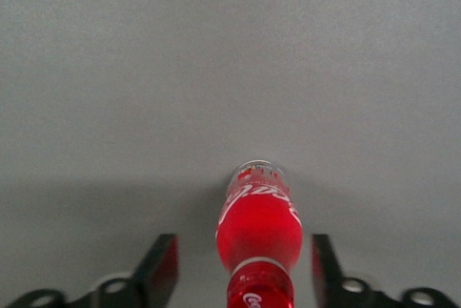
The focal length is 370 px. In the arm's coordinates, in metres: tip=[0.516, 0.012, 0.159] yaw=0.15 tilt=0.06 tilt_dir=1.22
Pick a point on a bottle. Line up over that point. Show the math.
Bottle: at (258, 225)
Spot straight below the gripper: (242, 221)
Gap right in the image: about 0.008 m
Gap up in the image: about -0.002 m
Image right, in the arm's axes = (cos(yaw), sin(yaw)) = (cos(0.15), sin(0.15)) = (0.989, 0.149)
Image up, in the arm's axes = (-sin(yaw), cos(yaw)) = (-0.149, 0.989)
Move = gap right * image right + gap up * image up = 0.008 * (0.989, 0.149) + (-0.002) * (-0.149, 0.989) = (0.008, -0.001) m
New position = tip + move = (0.516, 0.012) + (0.008, -0.001) = (0.524, 0.011) m
Distance to move = sqrt(0.008^2 + (-0.001)^2) = 0.008 m
Lined up to begin with (within 0.02 m)? 0.008 < 0.02, so yes
